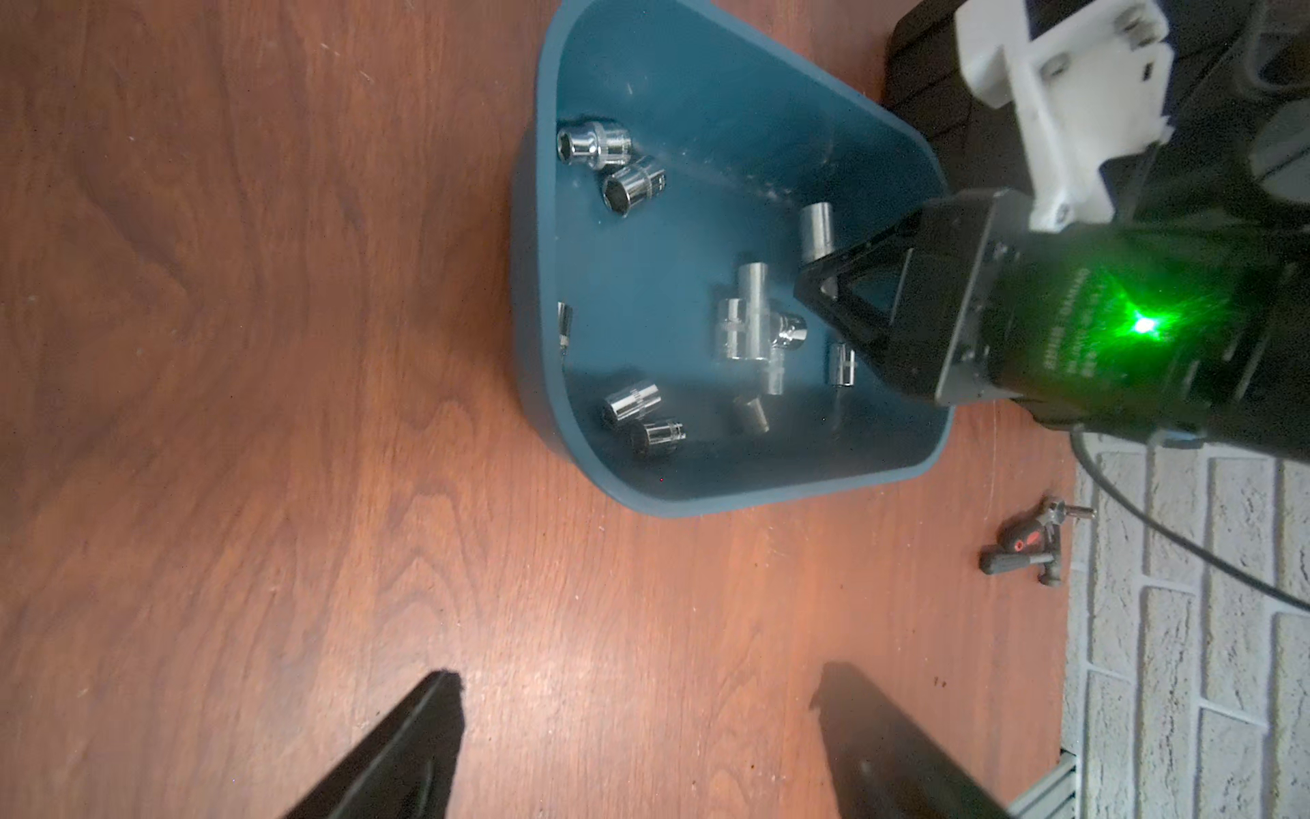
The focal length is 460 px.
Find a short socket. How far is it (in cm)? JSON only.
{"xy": [630, 405], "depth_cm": 20.5}
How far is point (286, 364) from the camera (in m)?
0.15
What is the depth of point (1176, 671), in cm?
52.3
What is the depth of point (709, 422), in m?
0.24
